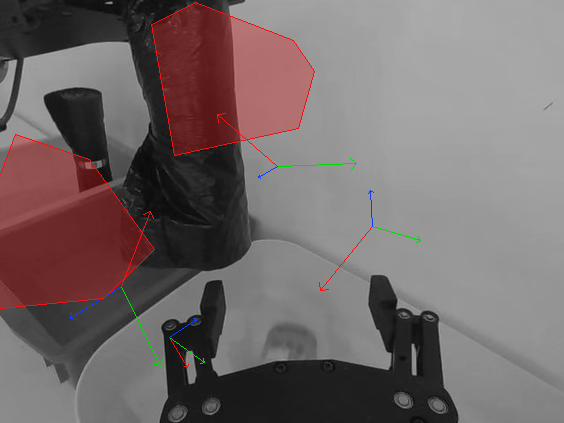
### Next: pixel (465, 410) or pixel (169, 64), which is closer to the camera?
pixel (169, 64)

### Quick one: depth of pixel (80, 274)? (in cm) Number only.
39.1

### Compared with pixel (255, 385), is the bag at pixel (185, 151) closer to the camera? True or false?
False.

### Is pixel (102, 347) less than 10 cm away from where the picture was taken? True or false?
False.

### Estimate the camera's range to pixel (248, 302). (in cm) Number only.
39.0

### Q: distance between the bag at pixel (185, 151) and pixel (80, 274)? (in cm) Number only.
30.8

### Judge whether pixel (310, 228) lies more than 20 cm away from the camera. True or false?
True.

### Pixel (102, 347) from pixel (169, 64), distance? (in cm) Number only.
20.5

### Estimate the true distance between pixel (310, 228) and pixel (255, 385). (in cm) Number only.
29.3

